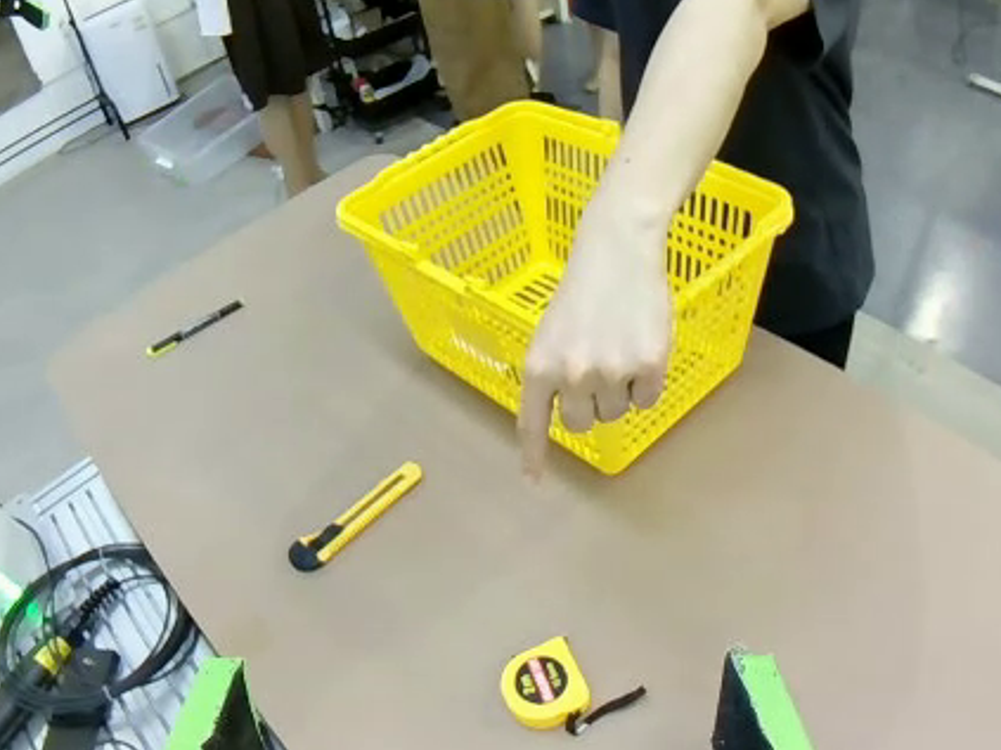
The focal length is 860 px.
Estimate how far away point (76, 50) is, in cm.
384.6
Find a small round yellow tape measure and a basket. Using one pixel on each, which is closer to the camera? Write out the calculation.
Small round yellow tape measure: pixel (543, 687), depth ≈ 60.0 cm
Basket: pixel (465, 225), depth ≈ 88.1 cm
Depths: 60.0 < 88.1
Closer: small round yellow tape measure
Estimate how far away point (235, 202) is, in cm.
310.1
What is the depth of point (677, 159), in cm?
52.7
